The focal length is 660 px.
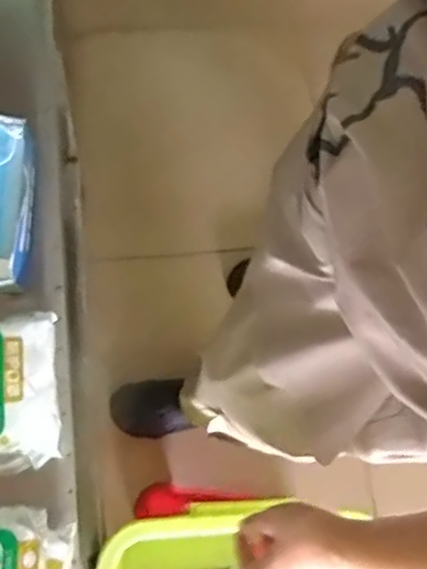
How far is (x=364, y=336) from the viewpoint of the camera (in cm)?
45.6

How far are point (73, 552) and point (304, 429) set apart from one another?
0.879 ft

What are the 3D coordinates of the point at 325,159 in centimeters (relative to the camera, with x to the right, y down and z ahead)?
(7.1, -8.2, 43.2)

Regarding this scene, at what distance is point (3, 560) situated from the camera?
573 mm

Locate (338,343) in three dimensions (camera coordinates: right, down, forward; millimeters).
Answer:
(96, 46, 536)

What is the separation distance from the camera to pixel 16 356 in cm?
64.6

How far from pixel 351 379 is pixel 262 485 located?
3.211 ft

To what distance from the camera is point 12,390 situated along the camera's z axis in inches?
25.06

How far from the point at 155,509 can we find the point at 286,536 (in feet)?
2.736

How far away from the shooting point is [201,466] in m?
1.471

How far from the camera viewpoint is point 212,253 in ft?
5.147

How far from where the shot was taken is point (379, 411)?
1.774 feet

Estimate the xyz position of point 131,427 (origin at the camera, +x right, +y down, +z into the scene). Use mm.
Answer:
(-183, 311, 1448)

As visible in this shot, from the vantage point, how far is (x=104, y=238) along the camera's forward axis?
1.492 metres

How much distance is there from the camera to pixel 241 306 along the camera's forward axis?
27.42 inches
